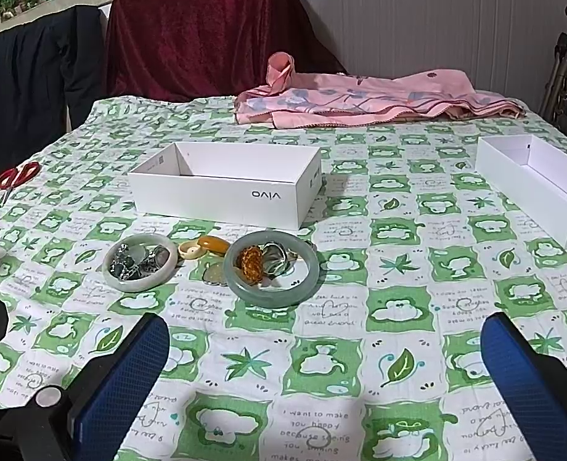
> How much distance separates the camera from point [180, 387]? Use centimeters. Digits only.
20.5
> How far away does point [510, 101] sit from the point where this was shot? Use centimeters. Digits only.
59.8
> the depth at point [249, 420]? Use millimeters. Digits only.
185
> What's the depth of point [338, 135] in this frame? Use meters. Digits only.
0.546
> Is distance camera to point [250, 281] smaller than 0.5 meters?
yes
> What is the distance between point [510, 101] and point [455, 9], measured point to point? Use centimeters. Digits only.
36.0
